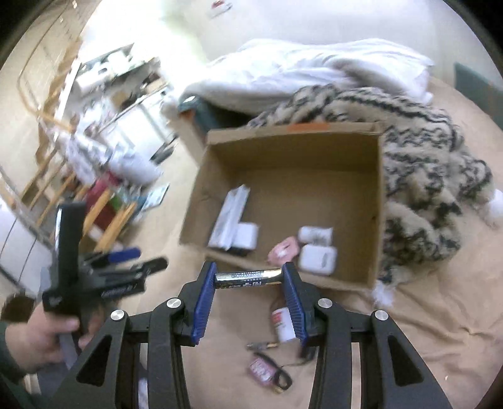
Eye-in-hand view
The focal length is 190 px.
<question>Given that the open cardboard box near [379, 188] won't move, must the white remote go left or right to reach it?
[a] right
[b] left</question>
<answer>a</answer>
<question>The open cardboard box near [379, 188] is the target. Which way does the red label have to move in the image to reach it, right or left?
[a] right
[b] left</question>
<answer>a</answer>
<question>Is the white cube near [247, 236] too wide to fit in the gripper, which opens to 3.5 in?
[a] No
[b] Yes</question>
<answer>a</answer>
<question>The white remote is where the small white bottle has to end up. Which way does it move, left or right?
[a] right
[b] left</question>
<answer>b</answer>
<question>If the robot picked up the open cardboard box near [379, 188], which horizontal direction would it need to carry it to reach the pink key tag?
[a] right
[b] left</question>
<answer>b</answer>
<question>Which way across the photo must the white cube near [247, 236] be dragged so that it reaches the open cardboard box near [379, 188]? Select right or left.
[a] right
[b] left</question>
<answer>a</answer>
